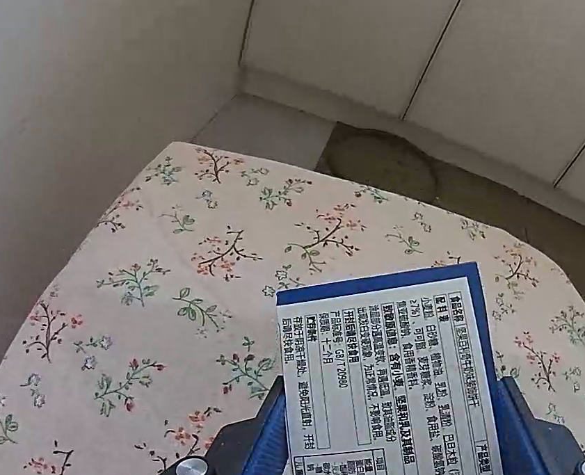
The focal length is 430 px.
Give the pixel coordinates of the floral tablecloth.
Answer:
[134,315]

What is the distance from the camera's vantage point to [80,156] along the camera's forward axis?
506 millimetres

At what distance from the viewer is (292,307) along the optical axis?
116 mm

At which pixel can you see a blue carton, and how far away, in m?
(398, 440), 0.091 m

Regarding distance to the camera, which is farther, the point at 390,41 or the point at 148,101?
the point at 390,41

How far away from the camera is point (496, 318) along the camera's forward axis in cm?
34.3

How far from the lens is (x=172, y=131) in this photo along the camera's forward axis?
761 millimetres

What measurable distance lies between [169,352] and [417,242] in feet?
0.776

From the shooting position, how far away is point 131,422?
0.240m

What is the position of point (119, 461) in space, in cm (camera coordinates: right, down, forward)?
(-11.5, 12.9, 22.2)

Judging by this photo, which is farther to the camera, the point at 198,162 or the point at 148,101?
the point at 148,101

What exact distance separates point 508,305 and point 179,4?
2.013ft

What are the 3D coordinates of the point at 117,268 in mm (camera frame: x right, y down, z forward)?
(-138, 20, 315)

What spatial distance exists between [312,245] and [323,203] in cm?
5.2

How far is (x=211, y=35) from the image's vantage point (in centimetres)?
74.1

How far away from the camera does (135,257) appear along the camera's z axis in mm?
326

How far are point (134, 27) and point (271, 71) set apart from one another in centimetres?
47.6

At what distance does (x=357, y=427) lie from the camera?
95 millimetres

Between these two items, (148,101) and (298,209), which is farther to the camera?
(148,101)

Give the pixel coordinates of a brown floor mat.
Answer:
(385, 162)
